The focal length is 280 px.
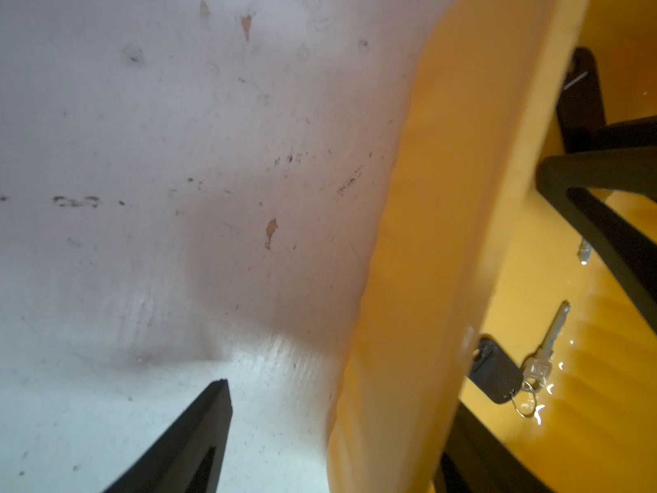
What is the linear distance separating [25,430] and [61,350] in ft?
0.10

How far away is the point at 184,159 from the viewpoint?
0.289 ft

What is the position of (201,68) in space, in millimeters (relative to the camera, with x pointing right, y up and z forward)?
(-39, 51, 83)

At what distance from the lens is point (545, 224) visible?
0.14 meters

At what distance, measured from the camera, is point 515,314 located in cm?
14.6

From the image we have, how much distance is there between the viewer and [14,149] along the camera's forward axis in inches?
2.97

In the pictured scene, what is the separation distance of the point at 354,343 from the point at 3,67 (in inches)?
5.47

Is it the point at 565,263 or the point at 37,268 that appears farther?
the point at 565,263

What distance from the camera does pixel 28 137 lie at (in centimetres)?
7.6

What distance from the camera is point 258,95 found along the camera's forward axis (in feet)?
0.29

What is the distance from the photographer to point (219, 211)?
0.312 feet

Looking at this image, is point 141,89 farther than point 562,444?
No

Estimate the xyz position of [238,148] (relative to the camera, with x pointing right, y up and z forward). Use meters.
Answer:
(-0.030, 0.031, 0.092)

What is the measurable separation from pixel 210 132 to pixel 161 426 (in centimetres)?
10.6

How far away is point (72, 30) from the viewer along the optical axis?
7.3 cm

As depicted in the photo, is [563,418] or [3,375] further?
[563,418]

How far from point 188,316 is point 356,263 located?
0.07 meters
